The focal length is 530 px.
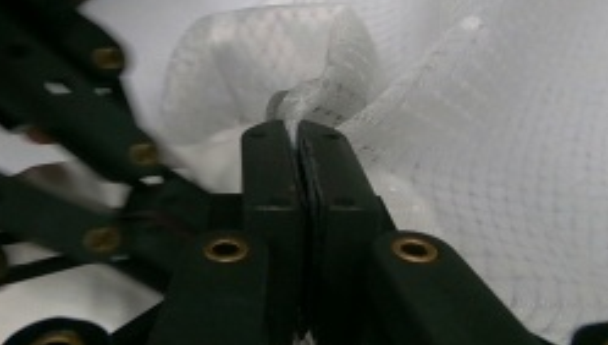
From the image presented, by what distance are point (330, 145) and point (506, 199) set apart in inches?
5.44

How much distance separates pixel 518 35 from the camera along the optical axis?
247mm

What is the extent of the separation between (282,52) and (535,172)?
111mm

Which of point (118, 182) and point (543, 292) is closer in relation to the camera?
point (118, 182)

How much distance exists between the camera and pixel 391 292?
6.7cm

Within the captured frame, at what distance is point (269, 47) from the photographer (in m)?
0.201

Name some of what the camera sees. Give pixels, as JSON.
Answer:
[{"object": "mesh bag", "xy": [506, 99]}]

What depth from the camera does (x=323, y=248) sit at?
81 millimetres

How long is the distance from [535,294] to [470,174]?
0.048 m

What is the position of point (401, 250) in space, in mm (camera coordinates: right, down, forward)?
(13, 11, 75)

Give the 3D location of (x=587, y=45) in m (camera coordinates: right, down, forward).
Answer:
(0.125, -0.057, 0.249)

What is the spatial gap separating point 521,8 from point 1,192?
9.30 inches

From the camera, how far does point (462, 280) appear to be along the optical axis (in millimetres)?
69

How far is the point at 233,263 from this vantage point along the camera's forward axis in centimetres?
6.9

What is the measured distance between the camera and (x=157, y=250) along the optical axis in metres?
0.121

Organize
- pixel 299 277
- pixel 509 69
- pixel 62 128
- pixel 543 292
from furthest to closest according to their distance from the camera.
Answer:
pixel 509 69, pixel 543 292, pixel 62 128, pixel 299 277

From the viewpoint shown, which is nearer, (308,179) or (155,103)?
(308,179)

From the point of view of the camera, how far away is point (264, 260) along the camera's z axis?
0.070m
